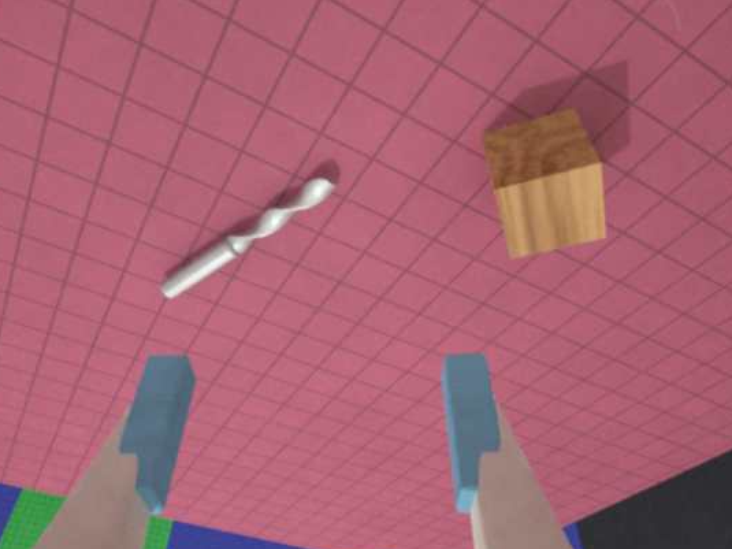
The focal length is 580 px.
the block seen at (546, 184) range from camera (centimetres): 19.9
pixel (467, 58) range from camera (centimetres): 20.4
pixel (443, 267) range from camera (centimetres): 28.0
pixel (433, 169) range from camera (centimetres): 23.8
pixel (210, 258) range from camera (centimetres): 26.4
